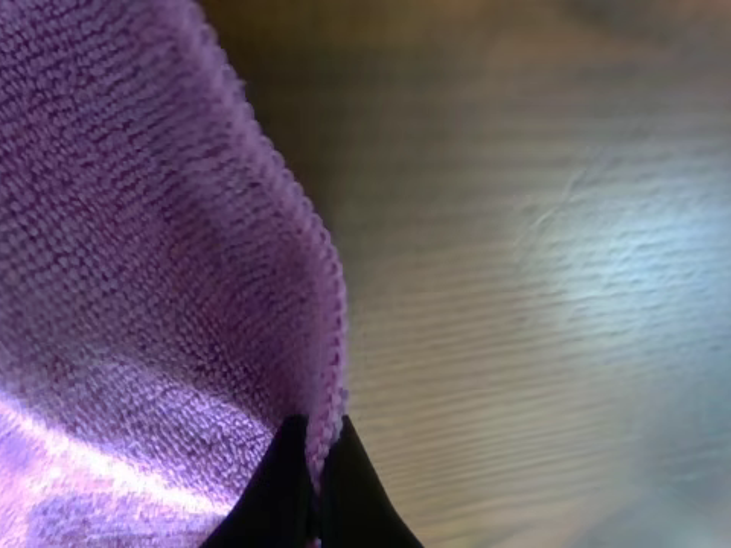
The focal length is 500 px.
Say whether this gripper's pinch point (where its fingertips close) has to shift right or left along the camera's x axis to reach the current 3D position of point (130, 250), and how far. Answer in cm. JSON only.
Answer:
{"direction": "left", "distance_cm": 3.5}

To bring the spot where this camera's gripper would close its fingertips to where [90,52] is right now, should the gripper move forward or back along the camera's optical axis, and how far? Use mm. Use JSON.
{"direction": "back", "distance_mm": 22}

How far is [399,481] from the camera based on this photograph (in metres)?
0.166

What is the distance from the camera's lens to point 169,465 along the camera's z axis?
0.375 ft

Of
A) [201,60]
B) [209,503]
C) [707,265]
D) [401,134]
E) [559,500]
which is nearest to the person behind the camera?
[201,60]

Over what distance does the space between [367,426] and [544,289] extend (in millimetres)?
62

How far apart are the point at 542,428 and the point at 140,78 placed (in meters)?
0.165

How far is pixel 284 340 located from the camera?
4.14 inches

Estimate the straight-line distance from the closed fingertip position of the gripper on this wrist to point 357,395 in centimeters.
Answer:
4.1

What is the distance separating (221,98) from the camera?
8.1 cm

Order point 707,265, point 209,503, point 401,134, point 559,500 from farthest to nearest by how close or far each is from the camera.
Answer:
1. point 559,500
2. point 707,265
3. point 209,503
4. point 401,134

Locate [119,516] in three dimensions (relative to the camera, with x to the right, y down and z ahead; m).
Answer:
(-0.064, 0.063, 0.122)

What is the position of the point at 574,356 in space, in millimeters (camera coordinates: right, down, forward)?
(65, 26, 161)

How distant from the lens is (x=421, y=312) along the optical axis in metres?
0.127

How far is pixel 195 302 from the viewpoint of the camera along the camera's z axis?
98 millimetres

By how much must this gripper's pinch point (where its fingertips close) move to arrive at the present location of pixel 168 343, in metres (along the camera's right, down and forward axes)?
(-0.031, -0.020, 0.006)

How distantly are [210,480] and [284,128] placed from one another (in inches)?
3.38

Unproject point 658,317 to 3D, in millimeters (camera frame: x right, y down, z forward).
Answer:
(91, 14, 165)

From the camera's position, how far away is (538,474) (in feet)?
0.642

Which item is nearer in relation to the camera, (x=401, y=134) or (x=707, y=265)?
(x=401, y=134)

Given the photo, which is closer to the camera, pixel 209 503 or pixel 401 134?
pixel 401 134

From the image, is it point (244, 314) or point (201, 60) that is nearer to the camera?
point (201, 60)

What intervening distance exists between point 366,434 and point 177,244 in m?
0.084

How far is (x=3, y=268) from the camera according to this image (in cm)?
8.3

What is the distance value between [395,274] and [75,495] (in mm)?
95

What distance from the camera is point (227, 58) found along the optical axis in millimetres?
79
